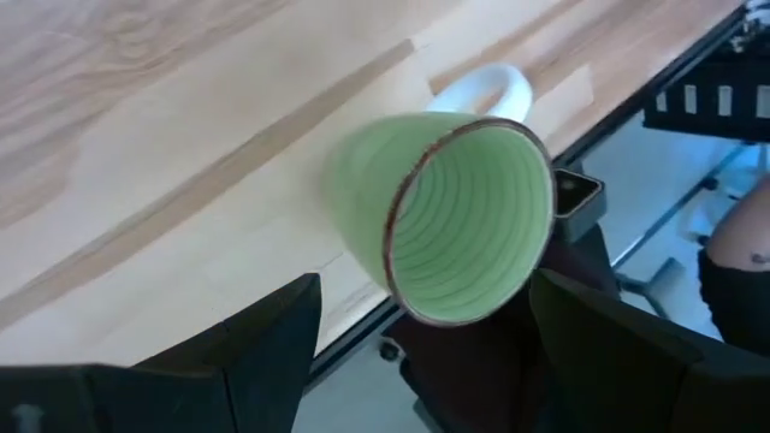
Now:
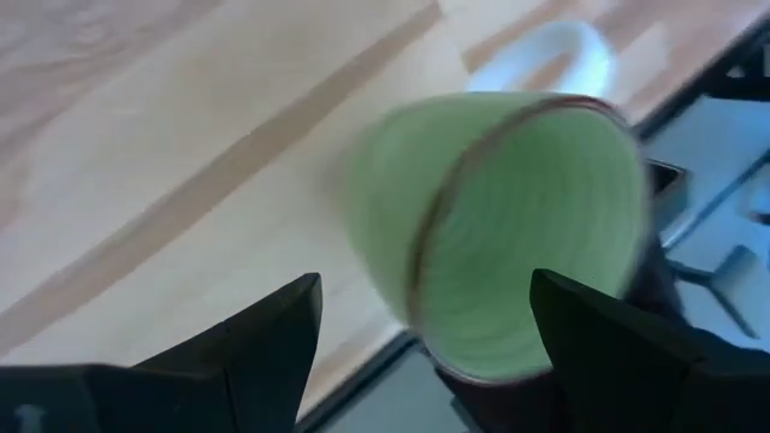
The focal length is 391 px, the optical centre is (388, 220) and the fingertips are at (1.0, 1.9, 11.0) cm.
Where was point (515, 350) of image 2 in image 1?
[460, 303]
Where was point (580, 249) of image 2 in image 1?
[508, 236]
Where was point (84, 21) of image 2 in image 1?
[132, 41]
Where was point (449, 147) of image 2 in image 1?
[407, 154]
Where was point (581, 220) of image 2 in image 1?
[511, 212]
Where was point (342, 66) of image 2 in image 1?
[330, 86]
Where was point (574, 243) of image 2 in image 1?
[504, 231]
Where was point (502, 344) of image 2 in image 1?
[450, 299]
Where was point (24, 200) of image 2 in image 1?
[69, 182]
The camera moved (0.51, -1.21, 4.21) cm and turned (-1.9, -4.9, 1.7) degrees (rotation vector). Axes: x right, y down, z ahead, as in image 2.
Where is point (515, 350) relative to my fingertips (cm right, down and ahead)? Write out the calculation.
Same point in image 1: (460, 303)
Lens distortion: small
Corrected for the turn = (460, 303) rotated by (1.9, 4.9, -1.7) degrees = (497, 288)
Disparity in y = 288 - 350 = -62 px
Pixels from centre = 288 - 220 = 68 px
Depth = (focal length * move down - pixels from centre * move ahead) / disparity = (391 * (-1.21) - 68 * 4.21) / (-62) = (-473.11 - 286.28) / (-62) = -759.39 / (-62) = 12.2 cm
Right of the camera = (x - centre x) * depth / focal length = (515 - 388) * 12.2 / 391 = 4.0 cm
Down from the camera = (y - centre y) * depth / focal length = (350 - 220) * 12.2 / 391 = 4.1 cm
Offset = (right, down, depth) - fingertips = (4.0, 4.1, 12.2) - (1.0, 1.9, 11.0) = (3.0, 2.2, 1.2) cm
Between the fingers? no
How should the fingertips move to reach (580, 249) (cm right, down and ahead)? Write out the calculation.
Same point in image 1: (508, 236)
Lens distortion: small
Corrected for the turn = (508, 236) rotated by (1.9, 4.9, -1.7) degrees = (546, 219)
Disparity in x = 546 - 580 = -34 px
Pixels from centre = 546 - 388 = 158 px
Depth = (focal length * move right - pixels from centre * move ahead) / disparity = (391 * 0.51 - 158 * 4.21) / (-34) = (199.41 - 665.18) / (-34) = -465.77 / (-34) = 13.7 cm
Right of the camera = (x - centre x) * depth / focal length = (580 - 388) * 13.7 / 391 = 6.7 cm
Down from the camera = (y - centre y) * depth / focal length = (249 - 220) * 13.7 / 391 = 1.0 cm
Offset = (right, down, depth) - fingertips = (6.7, 1.0, 13.7) - (1.0, 1.9, 11.0) = (5.7, -0.9, 2.7) cm
Between the fingers? no
